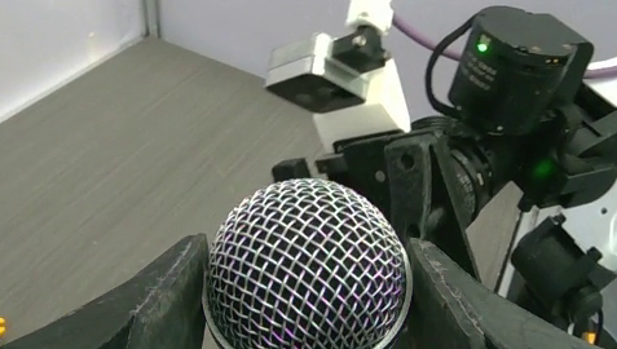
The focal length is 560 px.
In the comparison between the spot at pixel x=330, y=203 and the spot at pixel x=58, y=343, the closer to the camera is the spot at pixel x=58, y=343.
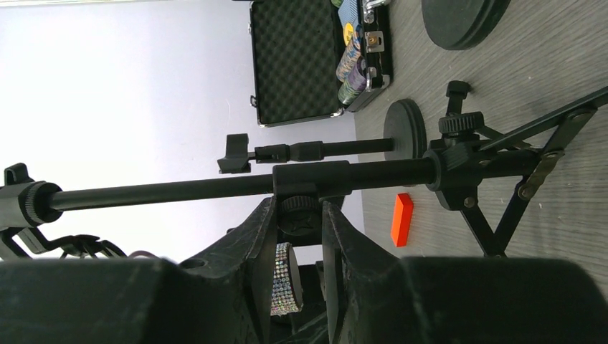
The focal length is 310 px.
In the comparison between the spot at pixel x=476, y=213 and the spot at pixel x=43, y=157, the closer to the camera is the spot at pixel x=476, y=213.
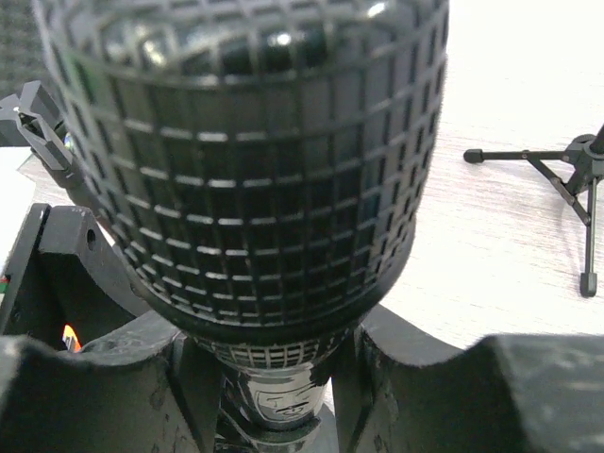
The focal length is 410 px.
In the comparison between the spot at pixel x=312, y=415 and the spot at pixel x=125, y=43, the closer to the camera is the spot at pixel x=125, y=43.
